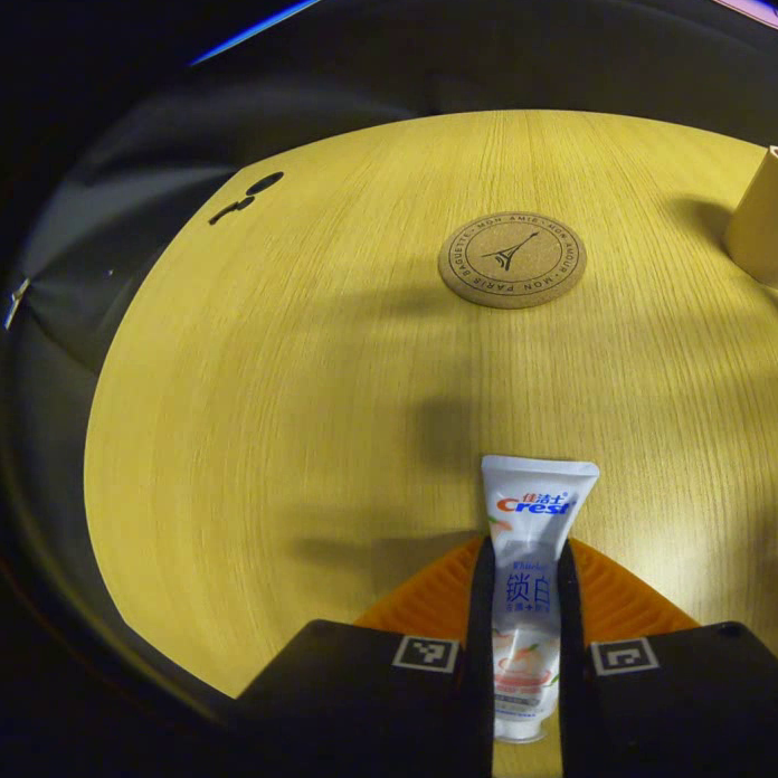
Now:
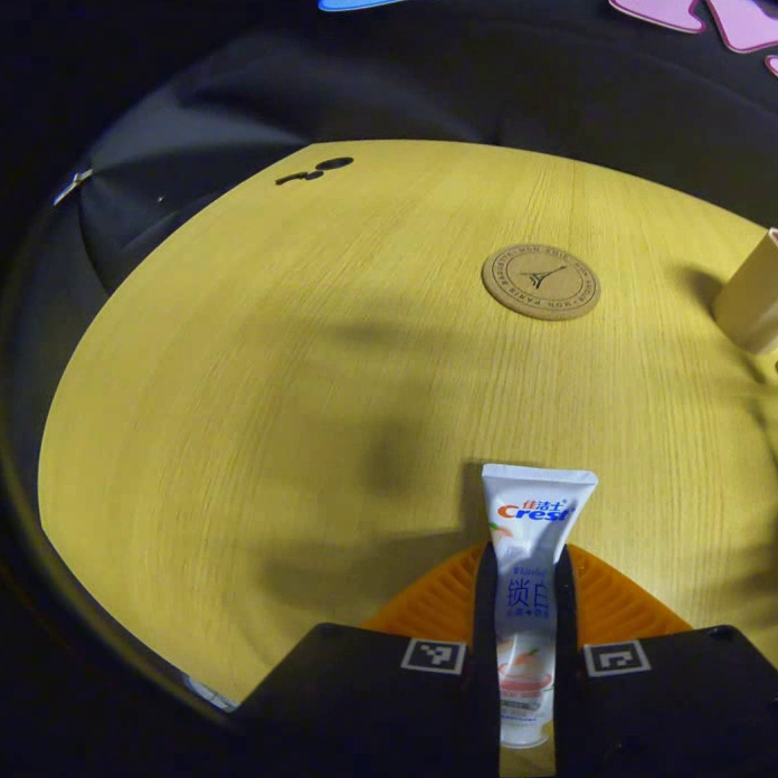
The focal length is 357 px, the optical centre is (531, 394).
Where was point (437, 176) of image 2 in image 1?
[374, 164]
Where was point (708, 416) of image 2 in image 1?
[746, 385]
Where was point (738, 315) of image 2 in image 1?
[758, 252]
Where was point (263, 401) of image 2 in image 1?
[248, 474]
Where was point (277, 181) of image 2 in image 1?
[211, 220]
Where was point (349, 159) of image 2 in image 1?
[279, 174]
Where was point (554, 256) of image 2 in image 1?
[522, 223]
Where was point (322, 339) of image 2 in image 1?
[284, 390]
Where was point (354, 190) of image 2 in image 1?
[290, 205]
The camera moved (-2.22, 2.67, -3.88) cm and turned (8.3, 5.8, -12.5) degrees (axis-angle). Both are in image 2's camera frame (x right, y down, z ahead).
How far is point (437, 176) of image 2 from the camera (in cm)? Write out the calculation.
Same point in image 1: (374, 164)
Lens distortion: too large to triangulate
Depth by eye: about 32.3 cm
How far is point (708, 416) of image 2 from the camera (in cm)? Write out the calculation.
Same point in image 1: (746, 385)
Lens distortion: too large to triangulate
Depth by eye: about 21.6 cm
